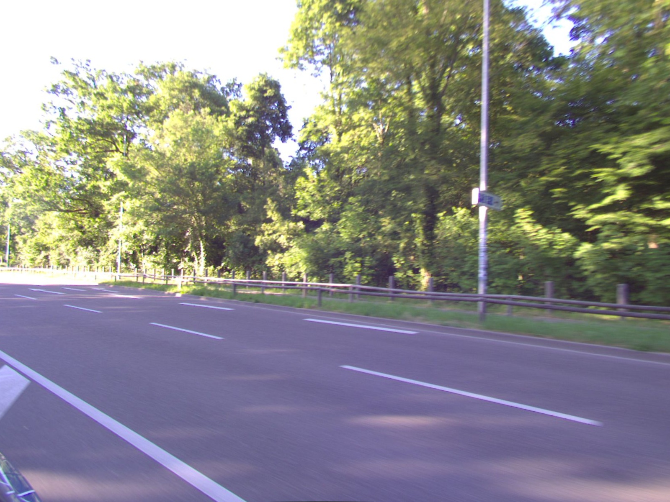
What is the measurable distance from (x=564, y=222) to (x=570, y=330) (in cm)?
837

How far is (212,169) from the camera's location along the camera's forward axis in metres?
26.7

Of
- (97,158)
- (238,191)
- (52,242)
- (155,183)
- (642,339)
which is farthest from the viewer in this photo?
(52,242)

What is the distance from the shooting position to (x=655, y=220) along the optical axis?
1063 cm

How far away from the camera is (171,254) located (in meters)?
37.5

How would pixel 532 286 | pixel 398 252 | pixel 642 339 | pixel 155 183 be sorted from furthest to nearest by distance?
pixel 155 183, pixel 398 252, pixel 532 286, pixel 642 339

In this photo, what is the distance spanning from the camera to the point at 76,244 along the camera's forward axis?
49.4 meters

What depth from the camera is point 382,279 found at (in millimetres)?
19549

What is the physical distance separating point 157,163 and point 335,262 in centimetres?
1495

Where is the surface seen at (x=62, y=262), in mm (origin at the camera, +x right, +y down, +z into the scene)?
(-32502, 1366, 48797)

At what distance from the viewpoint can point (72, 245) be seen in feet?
145

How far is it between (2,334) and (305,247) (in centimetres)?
1402

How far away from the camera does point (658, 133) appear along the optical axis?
967 cm

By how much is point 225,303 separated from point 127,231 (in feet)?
75.5

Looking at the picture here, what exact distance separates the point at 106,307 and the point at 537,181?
44.7 ft

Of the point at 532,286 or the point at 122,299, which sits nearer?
the point at 532,286

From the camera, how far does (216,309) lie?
12.6 meters

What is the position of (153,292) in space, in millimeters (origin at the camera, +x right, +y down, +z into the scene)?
(-8753, 1961, 19895)

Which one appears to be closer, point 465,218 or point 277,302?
point 277,302

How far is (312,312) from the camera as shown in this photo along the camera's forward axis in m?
11.6

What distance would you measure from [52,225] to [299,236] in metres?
44.1

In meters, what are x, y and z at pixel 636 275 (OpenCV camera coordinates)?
(7.88, 0.63, 11.16)

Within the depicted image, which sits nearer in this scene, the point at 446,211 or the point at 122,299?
the point at 446,211
